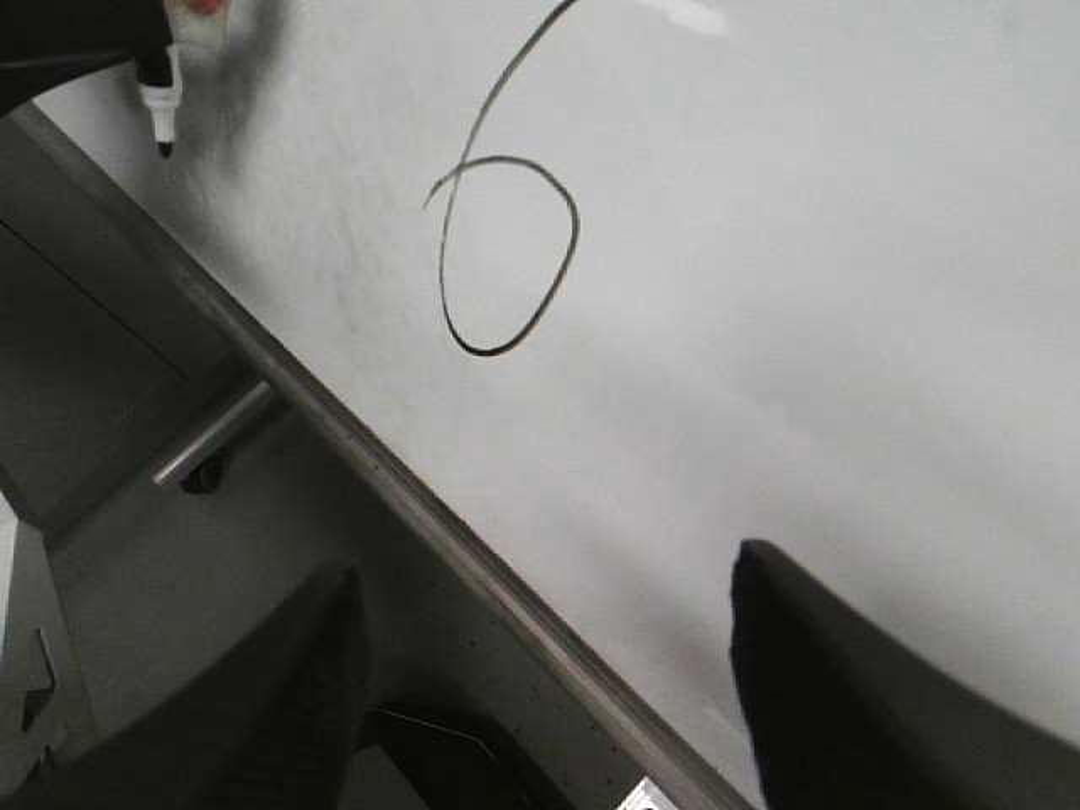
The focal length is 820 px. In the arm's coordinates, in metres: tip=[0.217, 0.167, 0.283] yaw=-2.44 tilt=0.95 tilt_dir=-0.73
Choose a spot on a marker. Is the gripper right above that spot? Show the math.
Marker: at (159, 66)
Where the gripper would land: (655, 779)
Gap right in the picture: about -0.141 m
Gap up in the picture: about 0.216 m
Picture right, in the arm's axes = (cos(yaw), sin(yaw)) = (cos(-2.44), sin(-2.44)) = (-0.764, -0.645)
Picture up, in the arm's axes = (-sin(yaw), cos(yaw)) = (0.645, -0.764)
Move = gap right * picture right + gap up * picture up = -0.141 * (-0.764, -0.645) + 0.216 * (0.645, -0.764) = (0.247, -0.074) m
New position = tip + move = (0.217, 0.167) + (0.247, -0.074) = (0.464, 0.093) m
Length of the move = sqrt(0.247^2 + (-0.074)^2) = 0.258 m
Lined up (within 0.02 m)? 0.258 >= 0.02, so no
